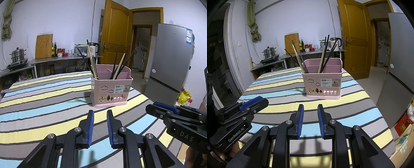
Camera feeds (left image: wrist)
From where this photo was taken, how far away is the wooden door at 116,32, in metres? 1.548 m
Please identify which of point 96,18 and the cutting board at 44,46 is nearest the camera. the cutting board at 44,46
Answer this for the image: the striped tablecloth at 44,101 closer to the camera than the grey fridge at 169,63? yes
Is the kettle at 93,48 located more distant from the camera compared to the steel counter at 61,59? yes
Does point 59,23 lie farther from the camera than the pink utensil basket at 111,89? yes
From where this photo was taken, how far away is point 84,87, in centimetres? 44.5 cm
